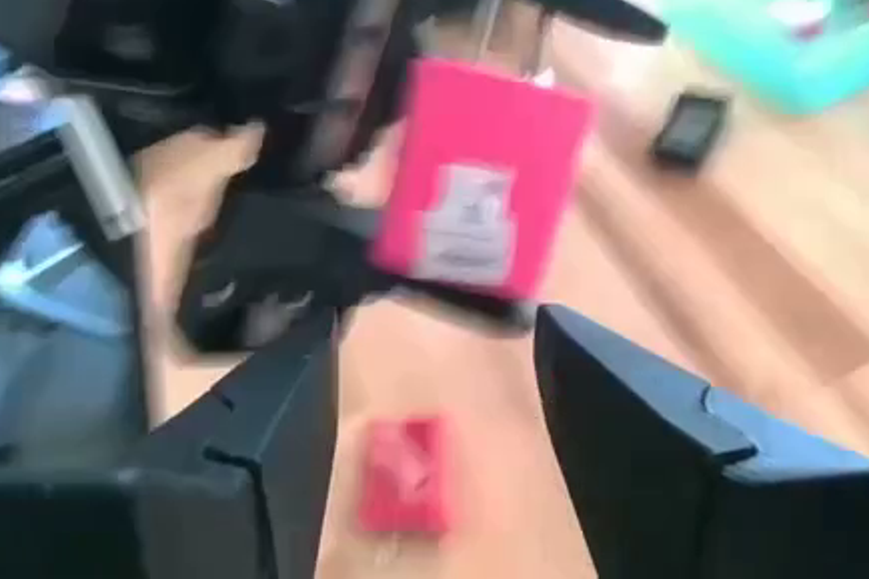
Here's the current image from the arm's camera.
For a two-finger grasp, how wide is the pink charger seen at column 497, row 129? Give it in centimetres. Answer: 3.3 cm
How far away from the viewer does the pink charger seen at column 497, row 129 sit? Give it in centimetres. Answer: 12.3 cm
